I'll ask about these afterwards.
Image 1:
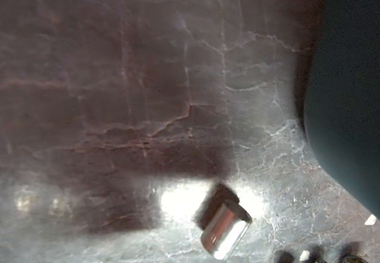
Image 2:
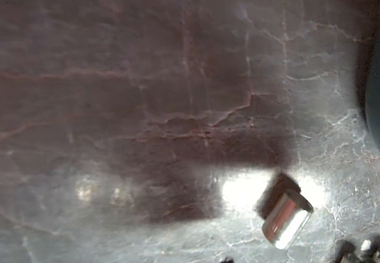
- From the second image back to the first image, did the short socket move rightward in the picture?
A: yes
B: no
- B
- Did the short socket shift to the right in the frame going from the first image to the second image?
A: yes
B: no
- A
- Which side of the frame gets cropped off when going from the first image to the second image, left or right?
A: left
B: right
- B
